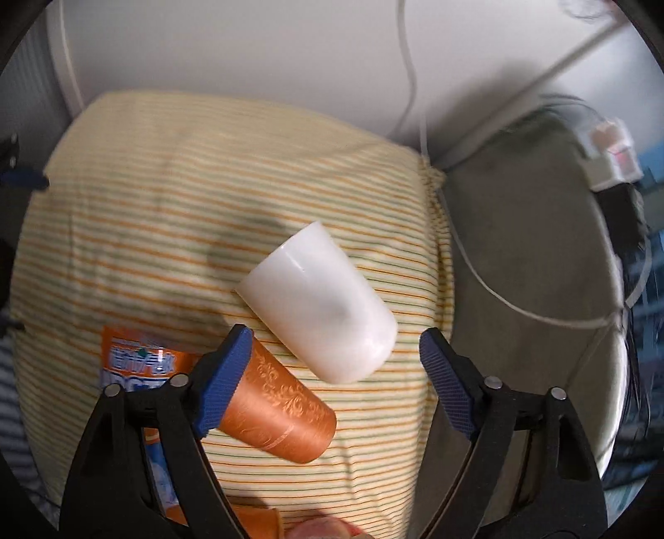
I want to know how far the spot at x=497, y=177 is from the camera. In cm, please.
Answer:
23.8 centimeters.
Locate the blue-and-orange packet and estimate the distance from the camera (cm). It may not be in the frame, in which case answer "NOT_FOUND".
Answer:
x=137, y=361, 9.5 centimeters
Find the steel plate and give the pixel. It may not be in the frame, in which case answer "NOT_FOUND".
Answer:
NOT_FOUND
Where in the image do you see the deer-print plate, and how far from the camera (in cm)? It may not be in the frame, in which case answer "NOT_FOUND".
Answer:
NOT_FOUND
